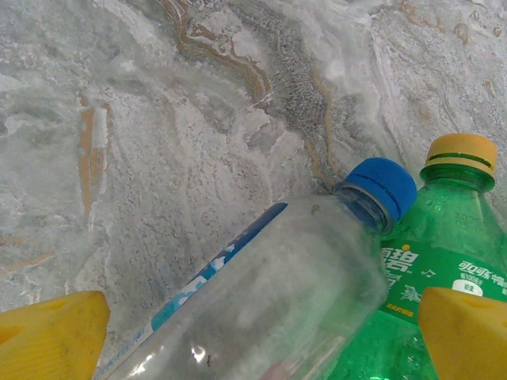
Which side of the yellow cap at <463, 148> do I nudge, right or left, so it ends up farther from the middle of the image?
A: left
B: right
A
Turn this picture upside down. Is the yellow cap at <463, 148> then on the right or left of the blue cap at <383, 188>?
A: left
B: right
A
